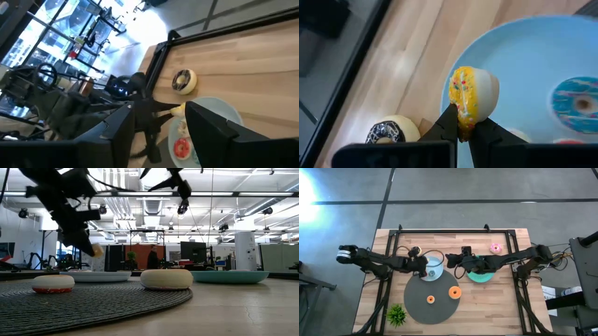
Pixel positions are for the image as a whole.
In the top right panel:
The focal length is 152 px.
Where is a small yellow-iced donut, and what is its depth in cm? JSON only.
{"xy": [469, 98], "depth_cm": 7.9}
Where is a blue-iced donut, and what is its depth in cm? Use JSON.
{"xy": [576, 103], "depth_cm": 12.8}
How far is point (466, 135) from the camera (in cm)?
8.3
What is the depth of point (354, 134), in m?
0.258
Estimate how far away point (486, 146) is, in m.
0.063
